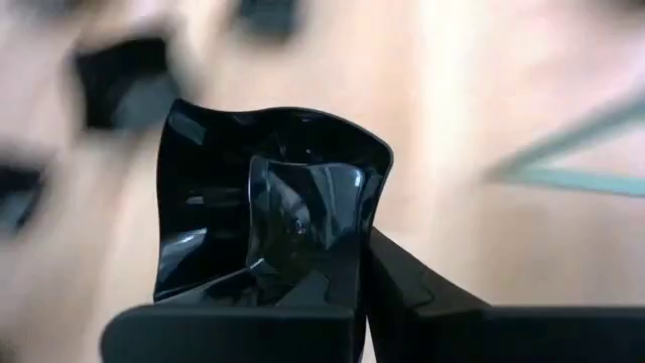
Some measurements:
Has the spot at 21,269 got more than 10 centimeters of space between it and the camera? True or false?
true
